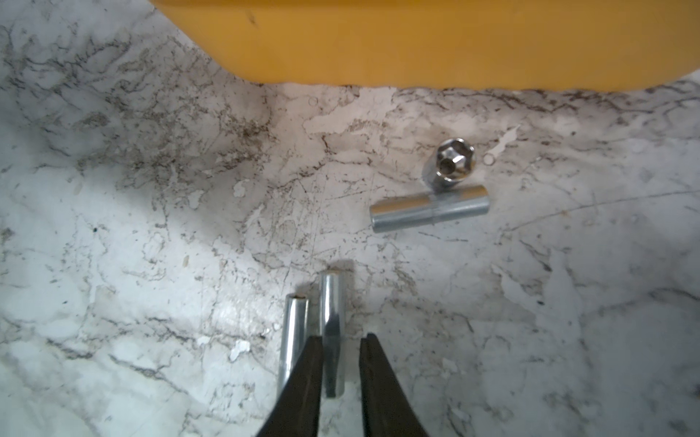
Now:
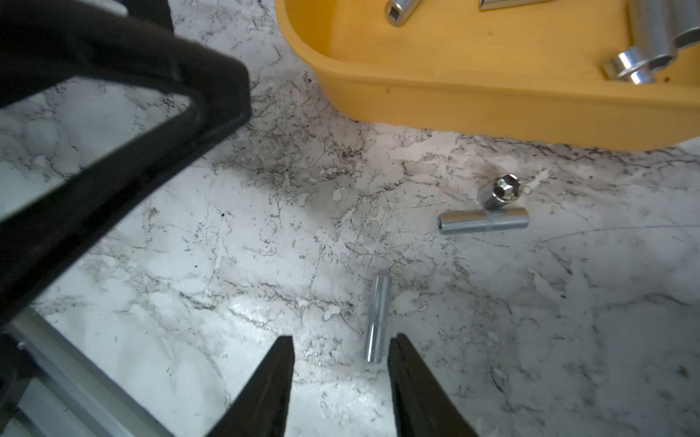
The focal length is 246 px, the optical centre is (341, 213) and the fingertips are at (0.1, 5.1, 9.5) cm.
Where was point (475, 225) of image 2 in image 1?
[416, 215]
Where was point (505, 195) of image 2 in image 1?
[455, 170]
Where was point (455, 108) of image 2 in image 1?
[366, 39]
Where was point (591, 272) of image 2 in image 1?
[577, 266]
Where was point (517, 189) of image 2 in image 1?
[470, 160]
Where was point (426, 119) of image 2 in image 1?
[341, 68]
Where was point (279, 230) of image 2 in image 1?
[167, 245]
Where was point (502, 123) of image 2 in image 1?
[441, 58]
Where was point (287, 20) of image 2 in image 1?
out of view
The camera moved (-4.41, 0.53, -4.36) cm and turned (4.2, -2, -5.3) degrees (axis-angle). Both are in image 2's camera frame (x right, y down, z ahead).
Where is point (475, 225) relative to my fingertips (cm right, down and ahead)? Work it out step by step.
Same point in image 1: (416, 215)
Lens distortion: small
With the camera's turn undone = (416, 215) rotated by (-4.2, 2, 5.3) degrees = (424, 241)
Disparity in x = 424 - 475 = -51 px
Pixels from centre = 424 - 341 = 83 px
Depth = (focal length * move right - pixels from centre * move ahead) / disparity = (246 * (-4.41) - 83 * (-4.36)) / (-51) = (-1084.86 - (-361.88)) / (-51) = -722.98 / (-51) = 14.2 cm
Right of the camera = (x - centre x) * depth / focal length = (475 - 341) * 14.2 / 246 = 7.7 cm
Down from the camera = (y - centre y) * depth / focal length = (225 - 213) * 14.2 / 246 = 0.7 cm
Offset = (right, down, depth) - fingertips = (7.7, 0.7, 14.2) - (0.1, 5.1, 9.5) = (7.6, -4.4, 4.7) cm
Is that point where the fingertips would close? no
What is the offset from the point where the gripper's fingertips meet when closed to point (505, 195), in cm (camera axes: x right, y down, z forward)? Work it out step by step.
Same point in image 1: (455, 170)
Lens distortion: small
With the camera's turn undone = (455, 170) rotated by (-4.2, 2, 5.3) degrees = (467, 199)
Disparity in x = 467 - 505 = -38 px
Pixels from centre = 467 - 341 = 126 px
Depth = (focal length * move right - pixels from centre * move ahead) / disparity = (246 * (-4.41) - 126 * (-4.36)) / (-38) = (-1084.86 - (-549.36)) / (-38) = -535.5 / (-38) = 14.1 cm
Right of the camera = (x - centre x) * depth / focal length = (505 - 341) * 14.1 / 246 = 9.4 cm
Down from the camera = (y - centre y) * depth / focal length = (195 - 213) * 14.1 / 246 = -1.0 cm
Offset = (right, down, depth) - fingertips = (9.4, -1.0, 14.1) - (0.1, 5.1, 9.5) = (9.3, -6.1, 4.6) cm
Is that point where the fingertips would close? no
